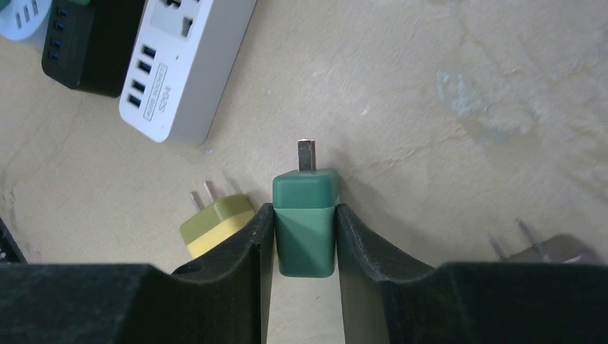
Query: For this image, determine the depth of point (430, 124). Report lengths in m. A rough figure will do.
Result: 0.15
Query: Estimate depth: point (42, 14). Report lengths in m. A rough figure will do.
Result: 0.23
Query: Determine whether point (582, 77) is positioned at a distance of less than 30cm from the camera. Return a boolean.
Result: True
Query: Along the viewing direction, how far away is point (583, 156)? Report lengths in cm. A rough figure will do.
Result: 13
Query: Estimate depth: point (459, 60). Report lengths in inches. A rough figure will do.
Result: 6
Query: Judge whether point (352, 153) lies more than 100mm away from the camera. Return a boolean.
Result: True
